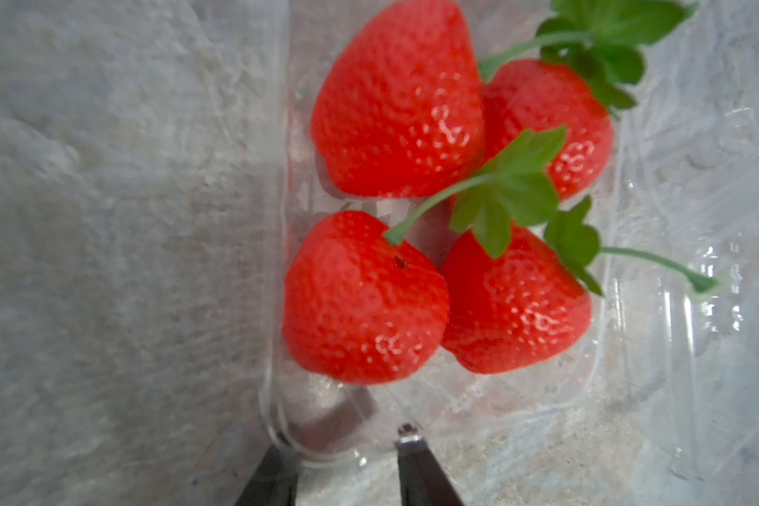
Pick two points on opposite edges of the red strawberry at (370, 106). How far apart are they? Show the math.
Physical size ~ 4.2 cm
Edge pixels: (311, 121), (480, 81)
Size in the image = sqrt((480 - 311)**2 + (121 - 81)**2) = 174 px
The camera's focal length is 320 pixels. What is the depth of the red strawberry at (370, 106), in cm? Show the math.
Depth = focal length * physical size / size in the image = 320 * 4.2 / 174 = 7.7 cm
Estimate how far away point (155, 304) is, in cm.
8.1
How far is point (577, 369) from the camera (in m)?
0.145
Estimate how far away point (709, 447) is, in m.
0.200
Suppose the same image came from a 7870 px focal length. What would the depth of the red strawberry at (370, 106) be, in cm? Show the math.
Depth = focal length * physical size / size in the image = 7870 * 4.2 / 174 = 190.0 cm
